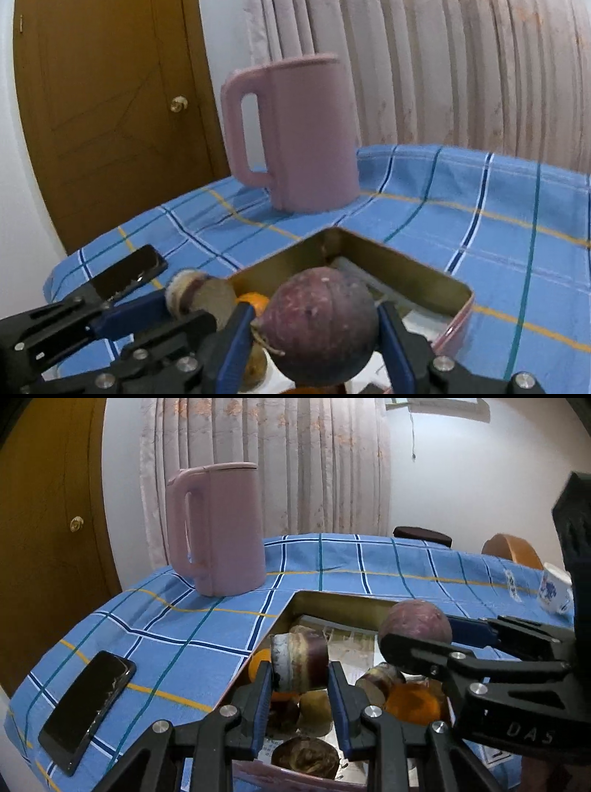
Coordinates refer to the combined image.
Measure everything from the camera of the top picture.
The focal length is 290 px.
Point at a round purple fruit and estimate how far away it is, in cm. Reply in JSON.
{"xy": [322, 328], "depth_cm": 9.4}
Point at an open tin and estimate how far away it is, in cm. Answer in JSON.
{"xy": [421, 276], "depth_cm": 20.1}
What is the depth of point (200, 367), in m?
0.07
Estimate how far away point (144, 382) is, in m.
0.07
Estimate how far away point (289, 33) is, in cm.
76.7
